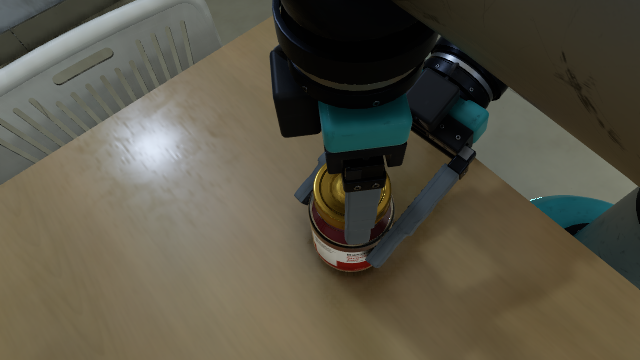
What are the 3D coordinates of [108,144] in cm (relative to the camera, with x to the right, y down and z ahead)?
(-23.8, -4.0, 48.7)

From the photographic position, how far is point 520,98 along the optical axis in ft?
4.62

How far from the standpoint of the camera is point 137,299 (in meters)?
0.40

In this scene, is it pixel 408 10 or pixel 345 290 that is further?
pixel 345 290

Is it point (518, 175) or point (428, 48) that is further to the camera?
point (518, 175)

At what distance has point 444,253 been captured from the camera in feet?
1.34

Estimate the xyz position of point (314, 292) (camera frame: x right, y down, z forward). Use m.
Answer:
(-0.005, 0.104, 0.398)

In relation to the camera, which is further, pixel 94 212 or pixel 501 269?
pixel 94 212

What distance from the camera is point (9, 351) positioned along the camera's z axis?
38.7cm

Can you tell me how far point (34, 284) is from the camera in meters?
0.41

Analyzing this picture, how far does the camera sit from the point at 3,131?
54.7 cm

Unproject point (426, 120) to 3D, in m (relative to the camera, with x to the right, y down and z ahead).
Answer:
(0.079, -0.044, 0.321)

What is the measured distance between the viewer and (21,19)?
154.4 cm

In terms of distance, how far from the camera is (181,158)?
1.555ft

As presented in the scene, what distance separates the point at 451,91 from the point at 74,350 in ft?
1.27

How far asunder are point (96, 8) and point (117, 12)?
4.446 ft

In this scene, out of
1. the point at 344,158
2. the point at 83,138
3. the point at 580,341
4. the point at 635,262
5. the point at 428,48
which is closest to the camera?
the point at 428,48

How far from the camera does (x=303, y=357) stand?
37.3 centimetres

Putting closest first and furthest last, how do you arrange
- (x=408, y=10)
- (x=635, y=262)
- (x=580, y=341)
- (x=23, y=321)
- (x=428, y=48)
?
(x=408, y=10) → (x=428, y=48) → (x=580, y=341) → (x=23, y=321) → (x=635, y=262)

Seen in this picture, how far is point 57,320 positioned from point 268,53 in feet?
1.20

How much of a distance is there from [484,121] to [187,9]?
449 mm

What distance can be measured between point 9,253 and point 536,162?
1.30m

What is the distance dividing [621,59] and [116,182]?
1.606 ft
